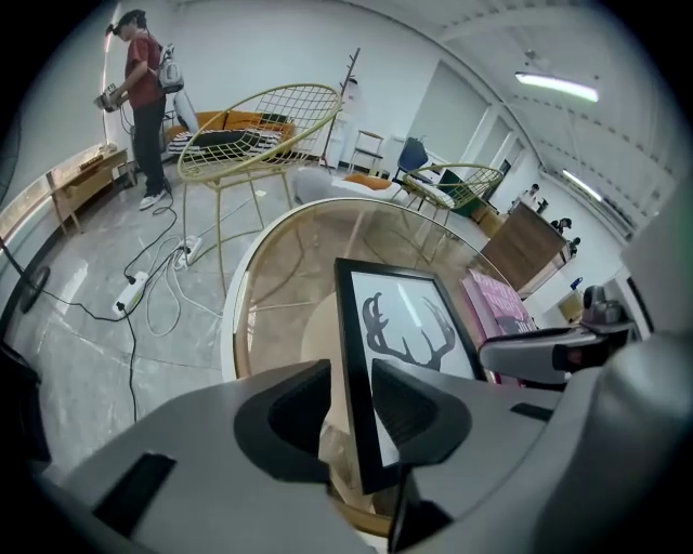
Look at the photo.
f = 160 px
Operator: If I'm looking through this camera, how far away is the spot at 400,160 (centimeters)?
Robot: 177 cm
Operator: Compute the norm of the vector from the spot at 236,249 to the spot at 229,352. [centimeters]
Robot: 82 cm
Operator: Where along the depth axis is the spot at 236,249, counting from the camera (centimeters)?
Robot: 73 cm
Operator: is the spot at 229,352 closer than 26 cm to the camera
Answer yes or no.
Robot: Yes
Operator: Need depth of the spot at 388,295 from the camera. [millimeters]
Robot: 175 mm
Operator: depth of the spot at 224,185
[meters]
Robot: 0.32 m
